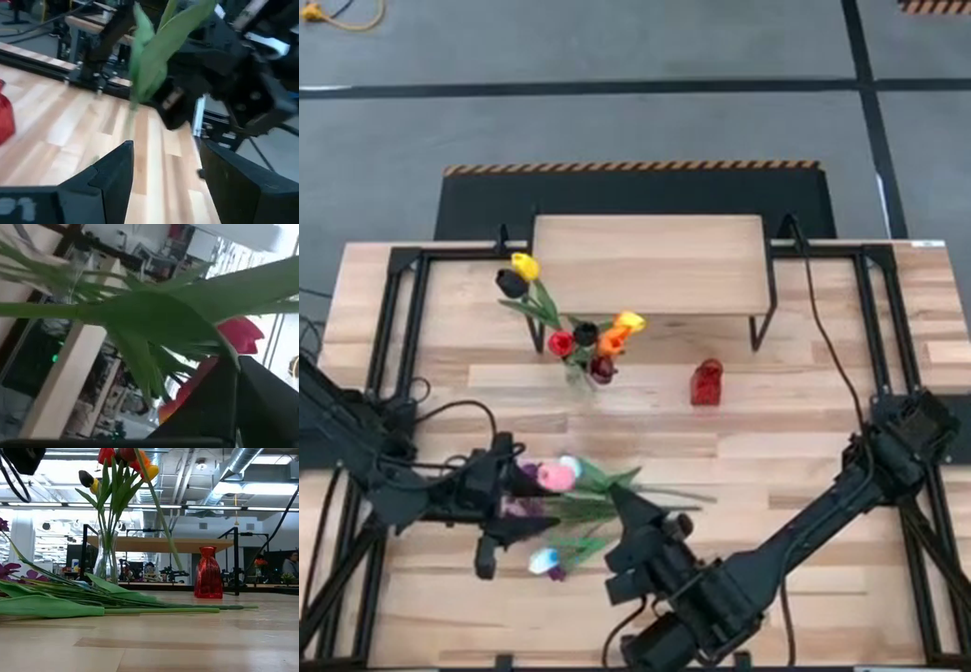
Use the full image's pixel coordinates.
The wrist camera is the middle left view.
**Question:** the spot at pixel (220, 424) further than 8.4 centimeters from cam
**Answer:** no

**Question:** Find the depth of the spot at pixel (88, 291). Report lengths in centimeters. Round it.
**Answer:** 33 centimeters

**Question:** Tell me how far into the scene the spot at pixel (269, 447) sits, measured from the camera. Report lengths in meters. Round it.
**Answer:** 0.07 meters

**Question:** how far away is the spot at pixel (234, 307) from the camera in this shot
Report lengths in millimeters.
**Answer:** 106 millimeters

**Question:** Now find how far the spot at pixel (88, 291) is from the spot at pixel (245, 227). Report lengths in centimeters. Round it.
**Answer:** 449 centimeters

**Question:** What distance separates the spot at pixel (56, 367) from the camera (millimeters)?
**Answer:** 407 millimeters

